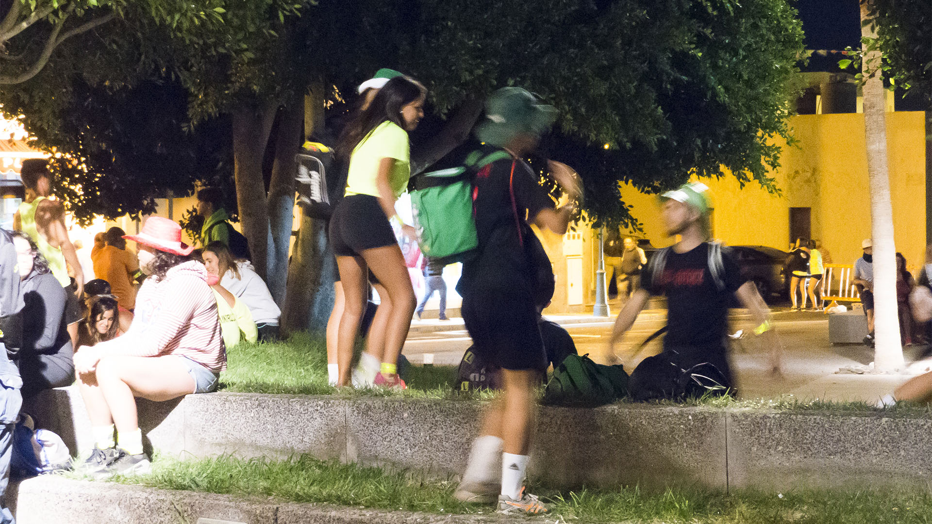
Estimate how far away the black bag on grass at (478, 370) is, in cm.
1142.2
